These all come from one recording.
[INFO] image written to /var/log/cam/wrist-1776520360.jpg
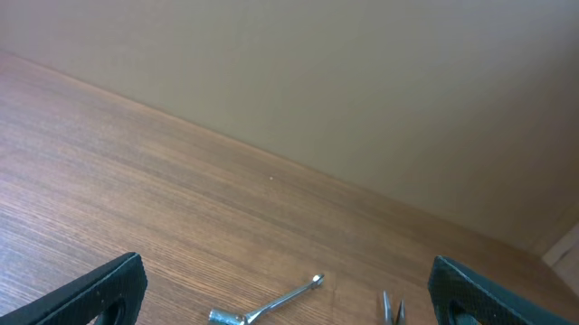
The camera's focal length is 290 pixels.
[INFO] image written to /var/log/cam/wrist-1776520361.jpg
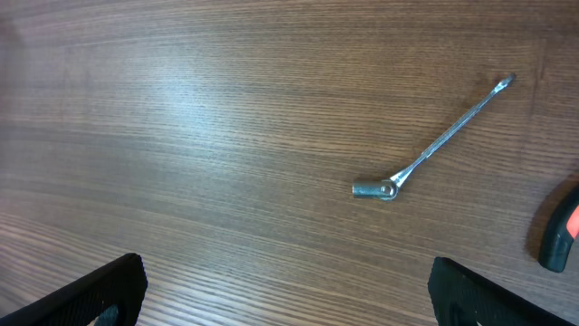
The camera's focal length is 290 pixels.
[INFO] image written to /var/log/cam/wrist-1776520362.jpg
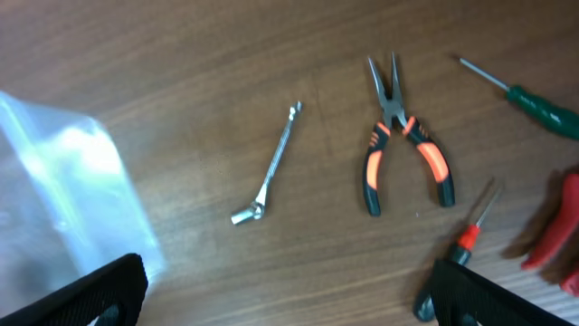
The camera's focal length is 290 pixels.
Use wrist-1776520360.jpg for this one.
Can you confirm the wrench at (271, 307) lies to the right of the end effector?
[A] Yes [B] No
B
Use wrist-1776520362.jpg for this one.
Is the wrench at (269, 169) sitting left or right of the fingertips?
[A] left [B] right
A
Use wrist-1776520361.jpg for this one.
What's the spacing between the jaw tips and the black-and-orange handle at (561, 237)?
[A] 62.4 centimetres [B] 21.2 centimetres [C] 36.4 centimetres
B
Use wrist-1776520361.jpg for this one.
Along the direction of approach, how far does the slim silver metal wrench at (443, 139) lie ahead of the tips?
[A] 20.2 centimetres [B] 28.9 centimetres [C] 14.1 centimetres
C
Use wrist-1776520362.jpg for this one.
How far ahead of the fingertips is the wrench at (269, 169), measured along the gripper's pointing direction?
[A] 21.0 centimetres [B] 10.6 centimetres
A
